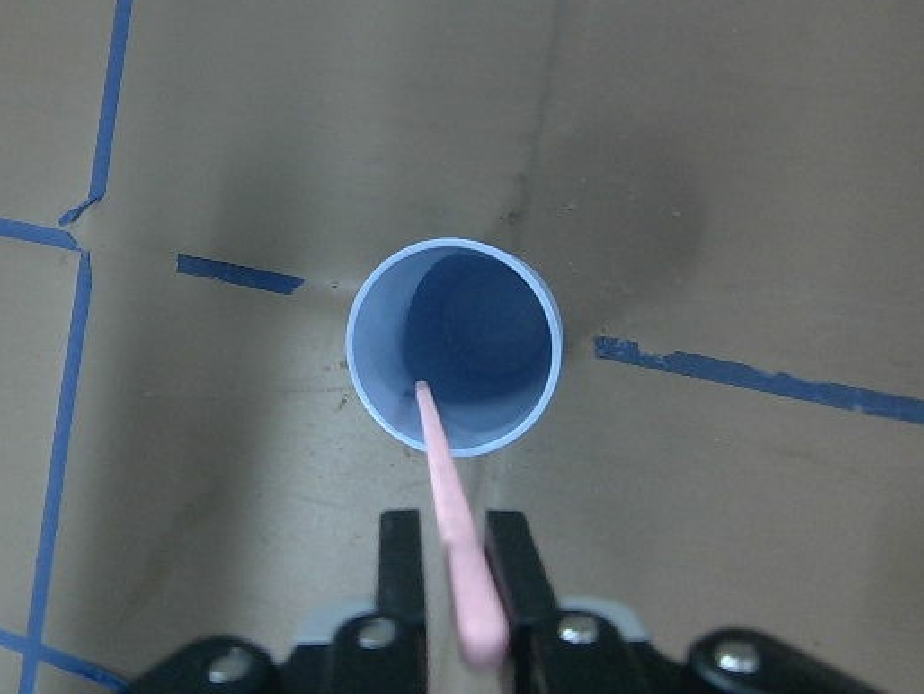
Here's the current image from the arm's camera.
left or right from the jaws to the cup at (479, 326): right
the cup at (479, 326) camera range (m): 0.397
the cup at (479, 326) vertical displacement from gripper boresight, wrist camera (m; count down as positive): -0.006
